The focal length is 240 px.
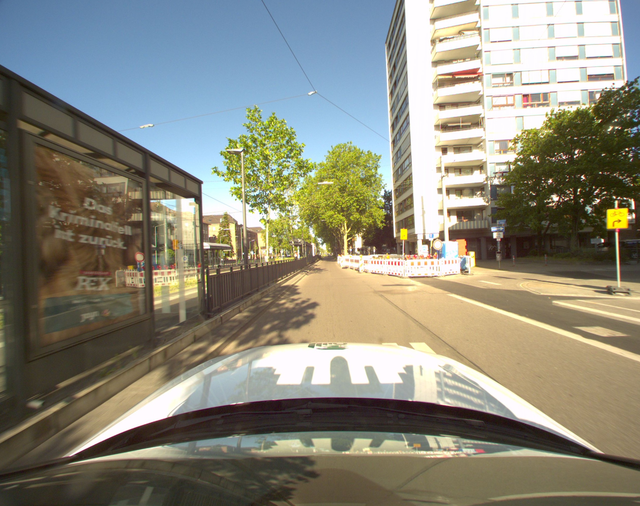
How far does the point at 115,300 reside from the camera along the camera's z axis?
2741 millimetres

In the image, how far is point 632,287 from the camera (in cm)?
853

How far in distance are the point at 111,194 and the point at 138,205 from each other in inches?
16.8

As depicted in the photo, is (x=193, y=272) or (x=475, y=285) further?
(x=193, y=272)

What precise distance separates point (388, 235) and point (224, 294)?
58344mm

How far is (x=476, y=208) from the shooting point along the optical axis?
101 ft

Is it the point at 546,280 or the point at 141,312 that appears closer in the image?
the point at 141,312

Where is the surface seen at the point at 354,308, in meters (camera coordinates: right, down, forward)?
(0.84, 1.58, 6.67)

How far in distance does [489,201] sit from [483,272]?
60.0 ft

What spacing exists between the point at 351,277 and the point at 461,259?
916 centimetres

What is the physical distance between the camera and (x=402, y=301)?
7.55m

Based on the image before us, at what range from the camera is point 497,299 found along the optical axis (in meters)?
7.43

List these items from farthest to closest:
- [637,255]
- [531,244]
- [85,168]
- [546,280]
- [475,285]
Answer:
[531,244] > [637,255] > [546,280] > [475,285] > [85,168]

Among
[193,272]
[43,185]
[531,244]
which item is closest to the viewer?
[43,185]

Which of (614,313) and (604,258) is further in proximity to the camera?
(604,258)

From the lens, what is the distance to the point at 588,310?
19.2 ft

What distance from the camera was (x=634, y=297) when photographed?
7238 millimetres

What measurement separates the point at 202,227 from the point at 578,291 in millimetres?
11870

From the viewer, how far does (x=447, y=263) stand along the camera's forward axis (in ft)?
48.7

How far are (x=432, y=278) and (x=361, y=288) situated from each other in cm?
539

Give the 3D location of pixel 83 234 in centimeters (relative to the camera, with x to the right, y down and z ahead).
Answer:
(-245, -17, 244)

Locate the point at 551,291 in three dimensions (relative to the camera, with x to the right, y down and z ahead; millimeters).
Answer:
(7979, 1386, 8398)

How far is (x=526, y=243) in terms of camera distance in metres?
34.1
